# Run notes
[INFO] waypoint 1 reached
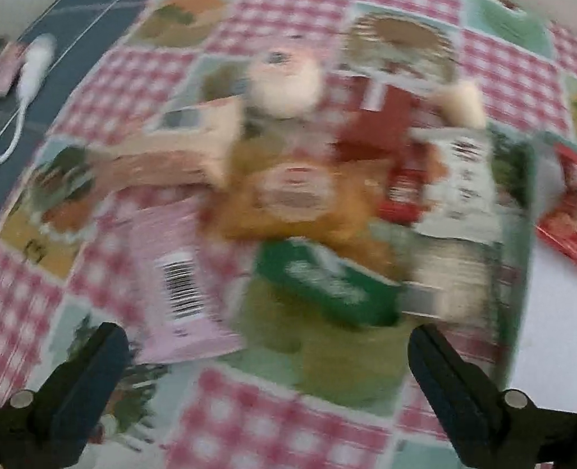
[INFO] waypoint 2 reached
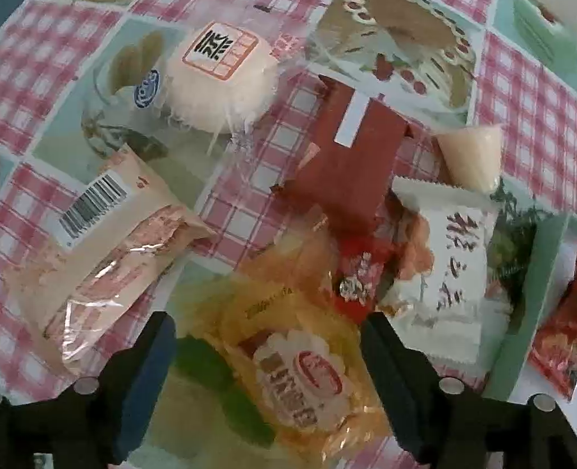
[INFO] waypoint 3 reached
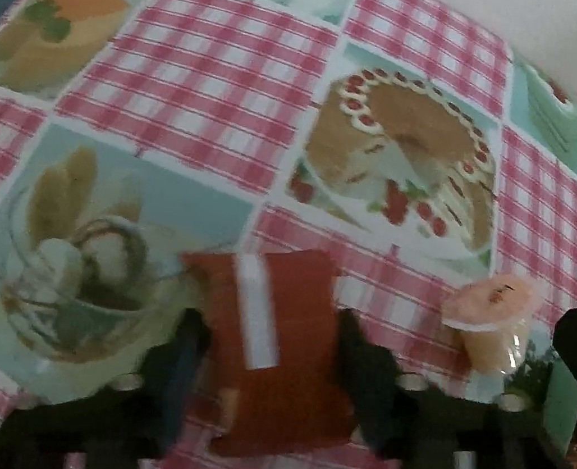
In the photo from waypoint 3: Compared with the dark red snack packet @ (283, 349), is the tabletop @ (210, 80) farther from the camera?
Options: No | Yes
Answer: Yes
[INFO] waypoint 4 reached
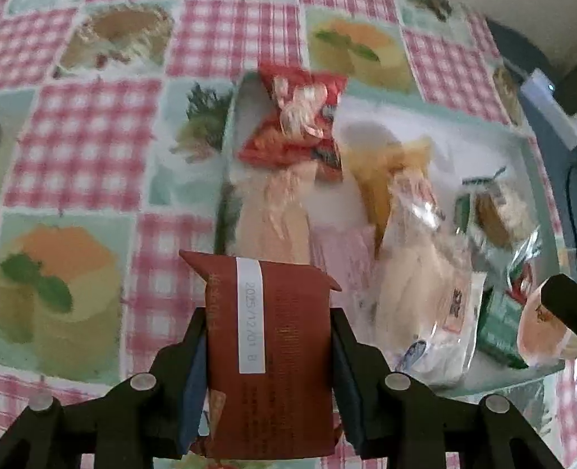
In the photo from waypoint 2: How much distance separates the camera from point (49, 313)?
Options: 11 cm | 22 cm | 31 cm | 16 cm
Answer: 11 cm
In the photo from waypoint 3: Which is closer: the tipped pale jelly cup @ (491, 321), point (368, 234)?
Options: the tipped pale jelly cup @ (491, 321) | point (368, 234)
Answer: the tipped pale jelly cup @ (491, 321)
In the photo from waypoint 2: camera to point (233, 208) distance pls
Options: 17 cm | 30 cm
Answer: 17 cm
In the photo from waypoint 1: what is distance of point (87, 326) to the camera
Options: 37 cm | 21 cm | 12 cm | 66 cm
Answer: 21 cm
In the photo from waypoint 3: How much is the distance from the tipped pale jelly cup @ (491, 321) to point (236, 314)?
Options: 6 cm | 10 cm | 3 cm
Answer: 10 cm
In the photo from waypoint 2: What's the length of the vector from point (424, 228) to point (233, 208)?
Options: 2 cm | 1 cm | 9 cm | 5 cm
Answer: 9 cm
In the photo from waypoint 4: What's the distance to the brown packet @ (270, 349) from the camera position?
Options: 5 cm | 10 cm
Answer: 10 cm
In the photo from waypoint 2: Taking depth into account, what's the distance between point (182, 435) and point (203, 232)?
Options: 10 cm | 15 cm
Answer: 10 cm
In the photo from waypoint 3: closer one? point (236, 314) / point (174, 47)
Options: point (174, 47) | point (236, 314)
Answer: point (236, 314)
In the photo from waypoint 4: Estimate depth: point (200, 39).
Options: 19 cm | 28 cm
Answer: 28 cm
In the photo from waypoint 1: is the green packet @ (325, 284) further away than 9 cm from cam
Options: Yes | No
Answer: Yes
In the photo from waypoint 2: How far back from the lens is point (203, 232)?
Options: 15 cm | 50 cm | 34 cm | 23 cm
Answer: 15 cm
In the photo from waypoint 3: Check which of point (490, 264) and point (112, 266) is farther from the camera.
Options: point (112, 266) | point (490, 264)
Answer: point (490, 264)
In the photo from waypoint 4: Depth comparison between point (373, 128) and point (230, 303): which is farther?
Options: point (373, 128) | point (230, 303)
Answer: point (373, 128)
